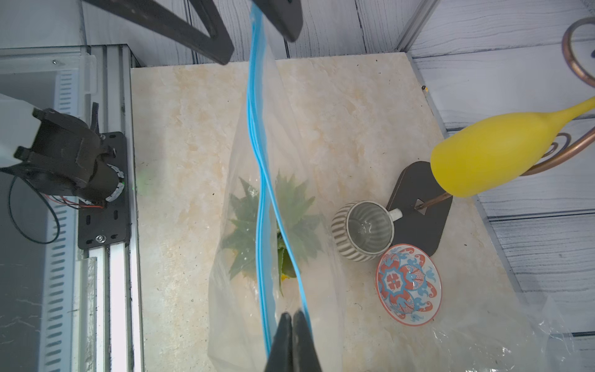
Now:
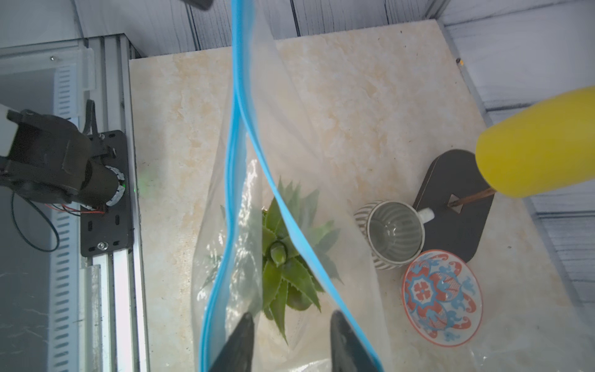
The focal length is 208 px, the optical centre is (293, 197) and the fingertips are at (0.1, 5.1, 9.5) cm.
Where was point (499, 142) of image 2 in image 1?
[445, 153]
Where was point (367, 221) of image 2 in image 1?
[346, 218]
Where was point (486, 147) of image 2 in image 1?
[438, 157]
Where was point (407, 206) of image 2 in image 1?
[379, 206]
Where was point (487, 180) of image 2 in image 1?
[438, 183]
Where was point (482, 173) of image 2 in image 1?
[434, 177]
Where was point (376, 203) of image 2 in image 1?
[354, 203]
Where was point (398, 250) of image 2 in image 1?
[372, 245]
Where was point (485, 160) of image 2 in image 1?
[436, 167]
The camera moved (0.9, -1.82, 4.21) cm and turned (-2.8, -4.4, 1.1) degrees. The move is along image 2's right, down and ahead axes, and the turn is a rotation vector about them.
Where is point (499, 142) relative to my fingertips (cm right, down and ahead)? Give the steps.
Match in image 1: (445, 153)
Lens distortion: small
Corrected for the turn = (445, 153) rotated by (2.8, 4.4, -1.1) degrees = (472, 136)
Parallax in x = 472 − 499 = -27 px
Pixels from centre = 472 − 293 = 179 px
Depth = (focal length × move right − pixels from centre × move ahead) / parallax = (208 × 0.9 − 179 × 4.21) / (-27) = (187.2 − 753.59) / (-27) = -566.39 / (-27) = 21.0 cm
Right of the camera ≈ 20.8 cm
Down from the camera ≈ -5.3 cm
Offset = (right, down, depth) − fingertips = (20.8, -5.3, 21.0) − (0.1, 5.1, 9.5) = (20.7, -10.4, 11.5) cm
Between the fingers? no
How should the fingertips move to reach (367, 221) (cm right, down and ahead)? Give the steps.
Match in image 1: (346, 218)
Lens distortion: small
Corrected for the turn = (346, 218) rotated by (2.8, 4.4, -1.1) degrees = (363, 207)
Parallax in y = 207 − 221 = -14 px
Pixels from centre = 207 − 197 = 10 px
Depth = (focal length × move down − pixels from centre × move ahead) / parallax = (208 × (-1.82) − 10 × 4.21) / (-14) = (-378.56 − 42.1) / (-14) = -420.66 / (-14) = 30.0 cm
Right of the camera ≈ 10.6 cm
Down from the camera ≈ 3.2 cm
Offset = (right, down, depth) − fingertips = (10.6, 3.2, 30.0) − (0.1, 5.1, 9.5) = (10.5, -1.9, 20.5) cm
Between the fingers? no
